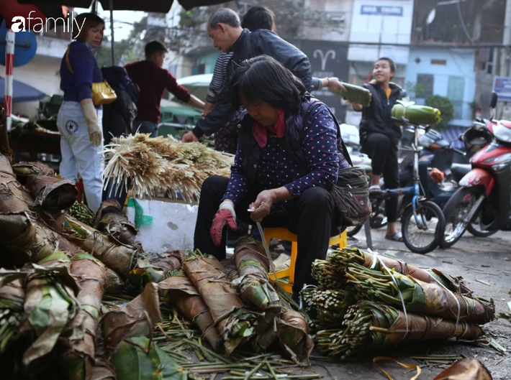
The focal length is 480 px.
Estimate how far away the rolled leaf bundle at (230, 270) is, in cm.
260.2
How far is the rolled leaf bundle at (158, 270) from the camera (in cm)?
264.6
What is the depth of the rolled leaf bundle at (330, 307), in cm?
217.6
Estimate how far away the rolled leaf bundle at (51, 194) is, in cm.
263.5
